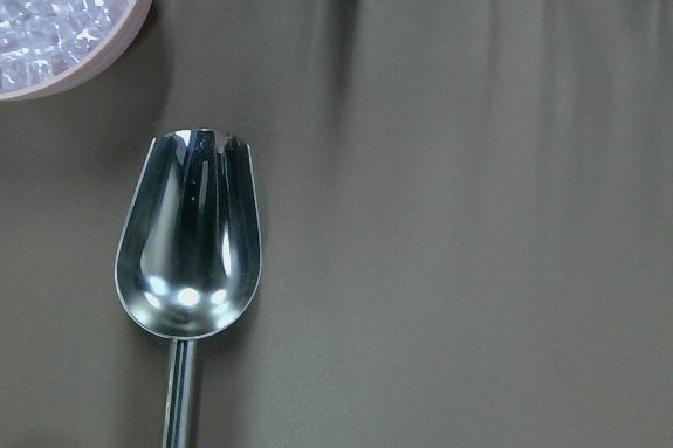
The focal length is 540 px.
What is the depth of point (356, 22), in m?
0.410
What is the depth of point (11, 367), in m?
0.396
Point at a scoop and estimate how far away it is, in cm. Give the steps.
Position in the image: (190, 254)
Endpoints: (117, 288), (255, 288)
Apparent size = 255 − 117 = 138 px
Real size ≈ 9.1 cm
Distance from the camera = focal length × real size / apparent size = 540 × 9.1 / 138 = 35.6 cm
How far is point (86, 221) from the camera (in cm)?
40.3
